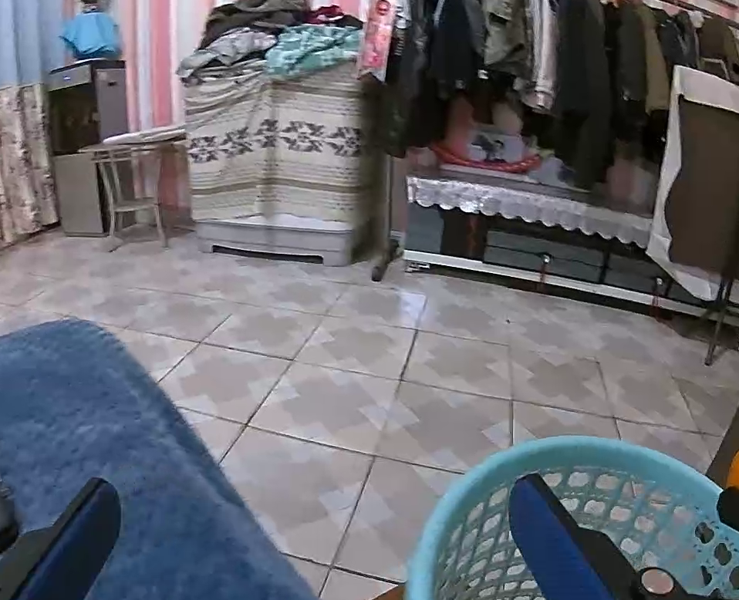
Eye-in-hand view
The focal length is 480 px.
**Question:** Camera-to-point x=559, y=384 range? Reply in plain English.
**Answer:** The camera is separated from point x=559, y=384 by 1.29 metres.

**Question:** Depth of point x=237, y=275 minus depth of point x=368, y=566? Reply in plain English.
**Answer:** The extra depth of point x=237, y=275 over point x=368, y=566 is 1.16 metres.

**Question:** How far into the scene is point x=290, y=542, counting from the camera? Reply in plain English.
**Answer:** Point x=290, y=542 sits 0.76 metres from the camera.

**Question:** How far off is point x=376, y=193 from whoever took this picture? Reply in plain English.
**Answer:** The distance between the camera and point x=376, y=193 comes out to 2.10 metres.

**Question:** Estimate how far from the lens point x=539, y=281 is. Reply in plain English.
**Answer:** Point x=539, y=281 has a depth from the camera of 1.91 metres.

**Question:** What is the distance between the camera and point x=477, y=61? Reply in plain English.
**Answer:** Point x=477, y=61 has a depth from the camera of 1.59 metres.

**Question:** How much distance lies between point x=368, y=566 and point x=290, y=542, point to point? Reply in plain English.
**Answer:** distance from point x=368, y=566 to point x=290, y=542 is roughly 0.15 metres

